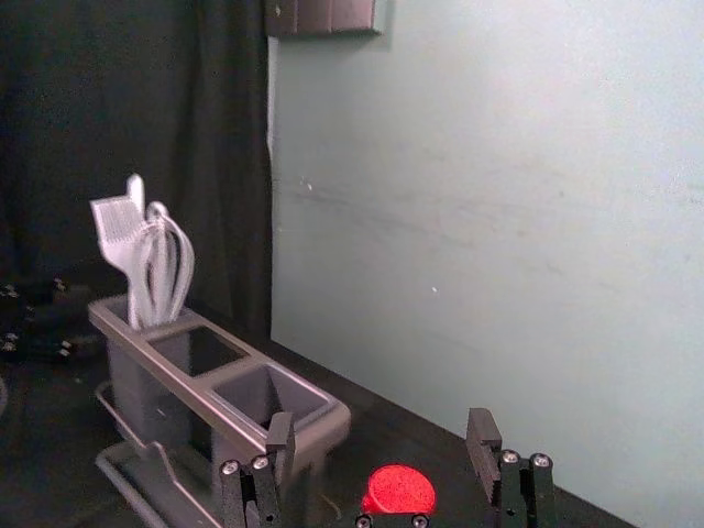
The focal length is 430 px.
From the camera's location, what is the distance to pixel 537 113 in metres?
0.650

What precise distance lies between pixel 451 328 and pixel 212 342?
1.887 feet

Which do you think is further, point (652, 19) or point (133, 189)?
point (652, 19)

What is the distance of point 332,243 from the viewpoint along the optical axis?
953 mm

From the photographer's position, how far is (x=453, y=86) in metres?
0.718

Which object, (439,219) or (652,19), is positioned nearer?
(652,19)

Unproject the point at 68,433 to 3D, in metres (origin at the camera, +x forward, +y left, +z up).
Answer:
(0.435, 0.286, -0.172)

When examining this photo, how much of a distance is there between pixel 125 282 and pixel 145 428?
1.821 ft

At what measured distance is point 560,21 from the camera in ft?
1.982

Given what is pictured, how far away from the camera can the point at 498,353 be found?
2.532 ft

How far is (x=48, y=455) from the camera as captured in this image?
407 mm

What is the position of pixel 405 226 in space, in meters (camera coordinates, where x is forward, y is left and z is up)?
(0.832, -0.104, 0.075)

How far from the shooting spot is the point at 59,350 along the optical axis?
1.321ft

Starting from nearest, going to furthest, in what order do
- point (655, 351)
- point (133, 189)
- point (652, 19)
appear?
point (133, 189) < point (652, 19) < point (655, 351)

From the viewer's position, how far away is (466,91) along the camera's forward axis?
706 mm

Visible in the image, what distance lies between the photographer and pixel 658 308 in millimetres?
608

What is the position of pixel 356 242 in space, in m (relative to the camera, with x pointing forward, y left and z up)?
(0.911, -0.012, 0.047)

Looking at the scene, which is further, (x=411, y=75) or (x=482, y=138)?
(x=411, y=75)

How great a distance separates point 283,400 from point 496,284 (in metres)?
0.551

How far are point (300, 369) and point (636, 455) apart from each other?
540 millimetres

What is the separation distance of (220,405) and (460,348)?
641 millimetres

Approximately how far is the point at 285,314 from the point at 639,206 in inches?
30.90

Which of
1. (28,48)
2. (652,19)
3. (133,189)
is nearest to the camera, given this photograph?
(133,189)
